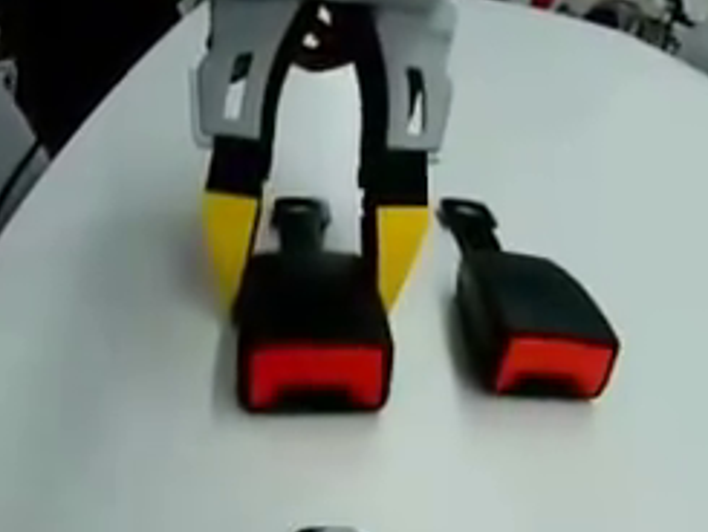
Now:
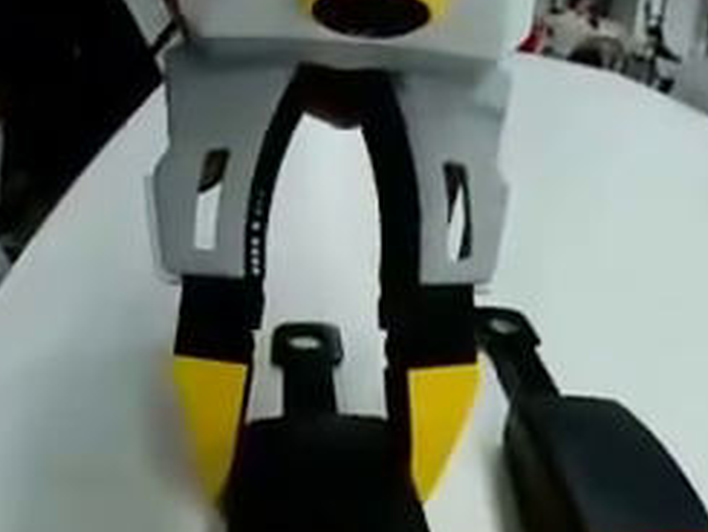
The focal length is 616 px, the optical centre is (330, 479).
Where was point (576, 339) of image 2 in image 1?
[530, 228]
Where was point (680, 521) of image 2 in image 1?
[587, 328]
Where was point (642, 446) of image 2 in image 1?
[565, 285]
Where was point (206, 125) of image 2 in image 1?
[238, 36]
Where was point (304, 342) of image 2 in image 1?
[299, 209]
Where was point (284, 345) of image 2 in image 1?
[283, 211]
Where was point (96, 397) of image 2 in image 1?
[130, 247]
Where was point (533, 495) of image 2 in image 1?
[470, 312]
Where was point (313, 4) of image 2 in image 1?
out of view
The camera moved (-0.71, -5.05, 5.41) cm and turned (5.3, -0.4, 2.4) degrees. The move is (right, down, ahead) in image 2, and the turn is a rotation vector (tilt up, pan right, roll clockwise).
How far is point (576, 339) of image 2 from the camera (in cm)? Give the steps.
Same point in image 1: (530, 228)
Lens distortion: too large to triangulate
Depth ~ 27.1 cm
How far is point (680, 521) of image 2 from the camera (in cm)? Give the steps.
Same point in image 1: (587, 328)
Lens distortion: too large to triangulate
Depth ~ 15.4 cm
